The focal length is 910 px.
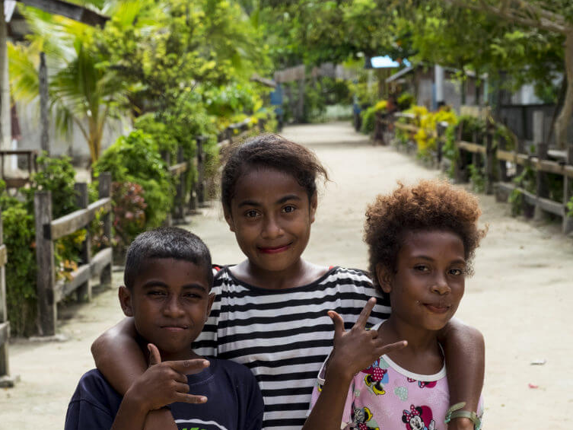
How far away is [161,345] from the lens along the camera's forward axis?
6.77 feet

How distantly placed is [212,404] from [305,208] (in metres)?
0.56

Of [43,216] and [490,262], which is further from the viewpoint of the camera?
[490,262]

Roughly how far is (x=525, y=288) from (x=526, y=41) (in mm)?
5767

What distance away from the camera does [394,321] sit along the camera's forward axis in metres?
2.28

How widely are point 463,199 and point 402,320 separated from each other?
1.14 feet

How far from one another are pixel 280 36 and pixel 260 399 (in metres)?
31.8

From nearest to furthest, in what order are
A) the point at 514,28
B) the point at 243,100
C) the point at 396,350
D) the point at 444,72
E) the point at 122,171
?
the point at 396,350, the point at 122,171, the point at 514,28, the point at 243,100, the point at 444,72

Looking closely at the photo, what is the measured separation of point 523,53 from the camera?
42.4 feet

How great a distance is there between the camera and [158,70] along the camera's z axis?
46.0ft

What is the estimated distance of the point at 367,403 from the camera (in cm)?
222

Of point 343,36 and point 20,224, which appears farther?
point 343,36

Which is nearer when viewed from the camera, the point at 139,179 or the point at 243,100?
the point at 139,179

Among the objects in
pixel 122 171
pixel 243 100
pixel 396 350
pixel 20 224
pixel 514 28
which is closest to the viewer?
pixel 396 350

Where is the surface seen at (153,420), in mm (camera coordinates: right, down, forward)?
(-278, 429, 1896)

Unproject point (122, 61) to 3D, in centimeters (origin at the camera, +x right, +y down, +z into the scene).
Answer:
(-255, -240, 1416)

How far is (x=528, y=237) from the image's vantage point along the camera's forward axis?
1106cm

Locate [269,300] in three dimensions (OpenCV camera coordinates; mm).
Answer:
(-42, 213, 2277)

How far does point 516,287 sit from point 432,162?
14281 millimetres

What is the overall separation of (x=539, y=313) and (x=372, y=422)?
516 centimetres

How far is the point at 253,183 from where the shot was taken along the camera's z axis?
89.0 inches

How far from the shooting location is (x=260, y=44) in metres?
26.6

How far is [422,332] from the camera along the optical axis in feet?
7.41
